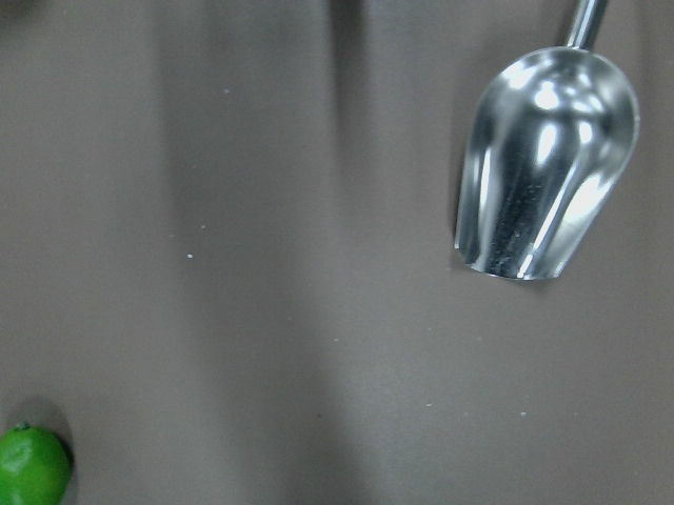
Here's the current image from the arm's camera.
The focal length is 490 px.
- Find the distance between the spot at (540, 335) and the camera.
- 34.4 cm
- Given 19 cm, is the spot at (135, 345) nearer the camera than that?
- No
- What is the distance between the camera and the spot at (418, 294)?
- 34.4 cm
